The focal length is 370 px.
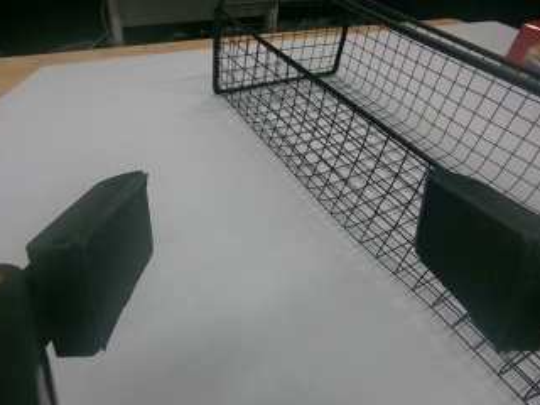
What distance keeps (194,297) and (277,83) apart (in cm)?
26.4

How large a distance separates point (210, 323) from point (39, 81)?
0.951 feet

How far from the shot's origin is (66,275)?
0.07 m

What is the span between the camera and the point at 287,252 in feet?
0.71

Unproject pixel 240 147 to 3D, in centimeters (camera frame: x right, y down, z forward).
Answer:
(-2.4, -4.3, 28.8)

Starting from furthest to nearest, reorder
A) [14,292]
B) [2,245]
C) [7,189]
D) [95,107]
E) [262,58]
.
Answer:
1. [262,58]
2. [95,107]
3. [7,189]
4. [2,245]
5. [14,292]

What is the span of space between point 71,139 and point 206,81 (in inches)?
5.82

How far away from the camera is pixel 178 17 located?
5.803 ft

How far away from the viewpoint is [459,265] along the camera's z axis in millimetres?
92

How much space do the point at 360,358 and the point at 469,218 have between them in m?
0.11

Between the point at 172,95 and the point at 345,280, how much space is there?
23.4 centimetres

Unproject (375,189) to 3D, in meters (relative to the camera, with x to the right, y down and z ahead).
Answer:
(0.077, -0.009, 0.270)

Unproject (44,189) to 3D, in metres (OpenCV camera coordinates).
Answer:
(-0.144, -0.008, 0.228)

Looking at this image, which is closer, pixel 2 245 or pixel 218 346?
pixel 218 346

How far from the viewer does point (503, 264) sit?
78mm

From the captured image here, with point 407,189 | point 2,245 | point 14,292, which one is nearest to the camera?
point 14,292

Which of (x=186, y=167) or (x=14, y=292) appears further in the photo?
(x=186, y=167)

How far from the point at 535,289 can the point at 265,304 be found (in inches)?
5.22

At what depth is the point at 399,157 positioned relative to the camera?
30.6 cm

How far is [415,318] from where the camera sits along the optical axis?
0.638 ft

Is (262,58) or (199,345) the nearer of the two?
(199,345)

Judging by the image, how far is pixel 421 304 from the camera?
201mm

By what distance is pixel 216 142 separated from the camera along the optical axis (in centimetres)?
28.9
